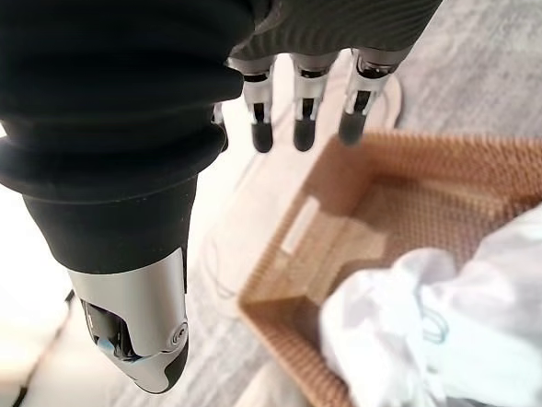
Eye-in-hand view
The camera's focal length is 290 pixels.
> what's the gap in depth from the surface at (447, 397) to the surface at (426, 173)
17.4 centimetres
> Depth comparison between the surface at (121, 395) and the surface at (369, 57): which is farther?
The surface at (121, 395)
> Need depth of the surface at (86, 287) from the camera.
7.4 centimetres
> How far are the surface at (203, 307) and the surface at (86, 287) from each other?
79.7 centimetres
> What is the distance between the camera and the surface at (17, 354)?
157.0 centimetres
